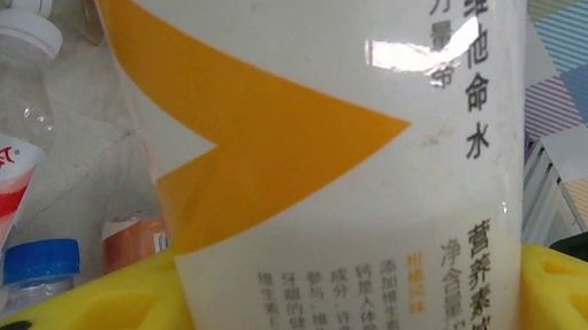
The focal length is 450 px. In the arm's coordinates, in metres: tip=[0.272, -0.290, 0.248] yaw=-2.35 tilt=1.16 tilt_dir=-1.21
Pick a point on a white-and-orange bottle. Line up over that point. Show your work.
White-and-orange bottle: at (299, 54)
Where the gripper would land: (364, 272)
Error right in the picture ≈ -0.047 m
Error up in the picture ≈ 0.009 m
Picture right, in the arm's axes = (cos(yaw), sin(yaw)) = (cos(-2.35), sin(-2.35)) = (-0.703, -0.711)
Picture up, in the arm's axes = (-sin(yaw), cos(yaw)) = (0.711, -0.703)
Move = error right × picture right + error up × picture up = -0.047 × (-0.703, -0.711) + 0.009 × (0.711, -0.703) = (0.039, 0.027) m
New position = tip + move = (0.272, -0.290) + (0.039, 0.027) = (0.311, -0.263) m
Length of the move = √(0.039² + 0.027²) = 0.047 m
Already lined up (within 0.02 m)? 0.047 ≥ 0.02, so no
